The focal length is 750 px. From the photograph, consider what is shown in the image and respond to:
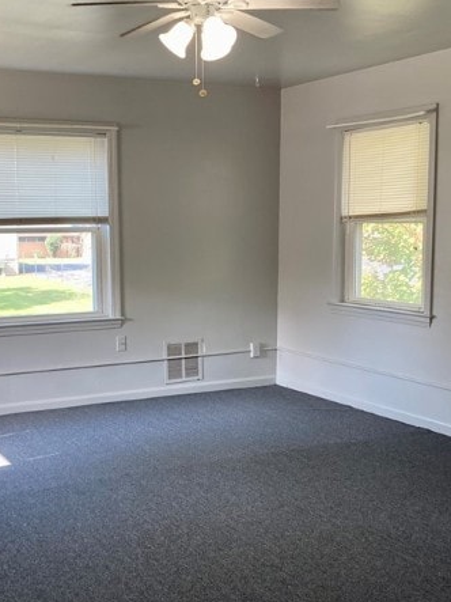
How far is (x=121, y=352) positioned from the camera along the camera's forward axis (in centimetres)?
578

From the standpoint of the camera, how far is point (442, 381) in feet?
16.4

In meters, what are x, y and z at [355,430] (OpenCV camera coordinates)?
(0.87, 0.87, 5.09)

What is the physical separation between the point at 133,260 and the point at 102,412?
3.89 feet

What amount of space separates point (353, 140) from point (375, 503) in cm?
287

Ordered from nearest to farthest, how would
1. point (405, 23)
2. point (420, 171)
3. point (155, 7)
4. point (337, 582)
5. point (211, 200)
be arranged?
1. point (337, 582)
2. point (155, 7)
3. point (405, 23)
4. point (420, 171)
5. point (211, 200)

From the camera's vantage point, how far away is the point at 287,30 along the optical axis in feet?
13.8

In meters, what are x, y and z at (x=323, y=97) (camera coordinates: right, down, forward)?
(0.75, -1.55, 5.84)

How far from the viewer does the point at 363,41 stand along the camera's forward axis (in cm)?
455

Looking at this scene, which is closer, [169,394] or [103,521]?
[103,521]

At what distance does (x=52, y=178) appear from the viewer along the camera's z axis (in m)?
5.42

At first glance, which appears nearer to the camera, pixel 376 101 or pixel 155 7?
pixel 155 7

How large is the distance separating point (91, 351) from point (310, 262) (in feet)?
6.16

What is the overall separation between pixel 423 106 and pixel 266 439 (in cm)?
237

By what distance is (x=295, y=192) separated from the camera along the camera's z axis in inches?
245

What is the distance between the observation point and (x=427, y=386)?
16.7 ft

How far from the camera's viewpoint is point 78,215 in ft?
18.1

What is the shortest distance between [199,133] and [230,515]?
3.34 m

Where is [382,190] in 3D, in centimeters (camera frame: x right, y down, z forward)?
(110, -77, 540)

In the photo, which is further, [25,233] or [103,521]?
[25,233]

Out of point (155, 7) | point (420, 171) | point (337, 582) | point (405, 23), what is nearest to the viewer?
point (337, 582)

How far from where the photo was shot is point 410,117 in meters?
5.07

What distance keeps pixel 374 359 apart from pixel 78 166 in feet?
8.49
